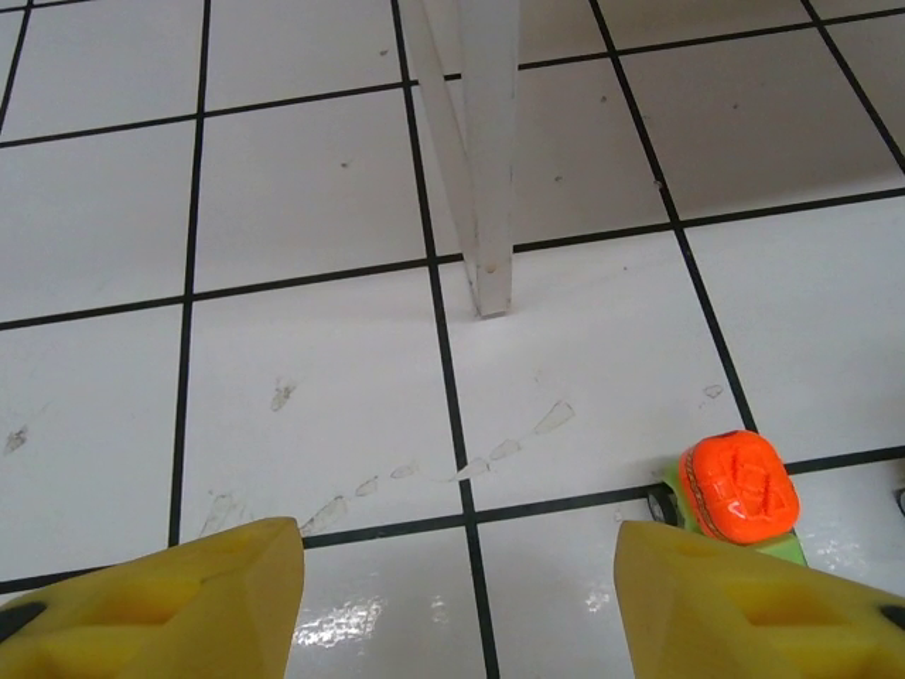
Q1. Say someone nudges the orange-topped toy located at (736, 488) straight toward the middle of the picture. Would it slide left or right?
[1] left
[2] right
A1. 1

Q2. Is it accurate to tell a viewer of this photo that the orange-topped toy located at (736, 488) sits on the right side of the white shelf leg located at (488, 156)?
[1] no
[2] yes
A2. 2

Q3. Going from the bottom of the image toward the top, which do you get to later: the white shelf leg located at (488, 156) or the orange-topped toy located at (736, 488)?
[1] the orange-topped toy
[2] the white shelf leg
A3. 2

